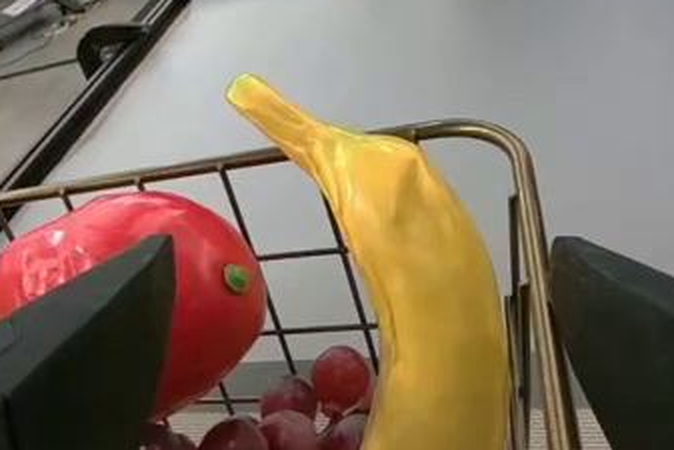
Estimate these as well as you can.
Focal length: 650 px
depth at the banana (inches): 5.8
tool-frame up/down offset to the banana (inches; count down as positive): 1.2
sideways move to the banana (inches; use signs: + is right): 0.8
